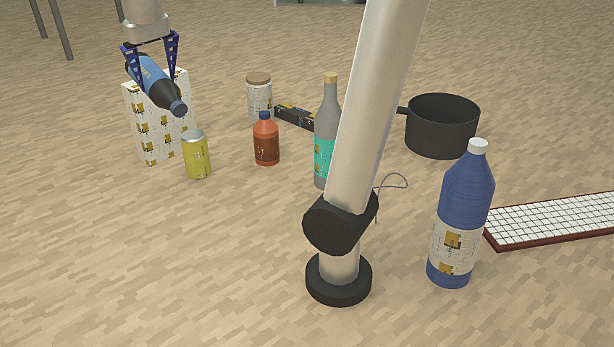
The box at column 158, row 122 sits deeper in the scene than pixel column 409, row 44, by sixty-five centimetres.
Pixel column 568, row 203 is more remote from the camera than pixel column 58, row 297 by twenty centimetres.
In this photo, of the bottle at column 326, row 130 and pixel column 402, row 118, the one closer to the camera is the bottle at column 326, row 130.
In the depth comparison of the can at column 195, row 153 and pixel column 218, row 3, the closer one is the can at column 195, row 153.
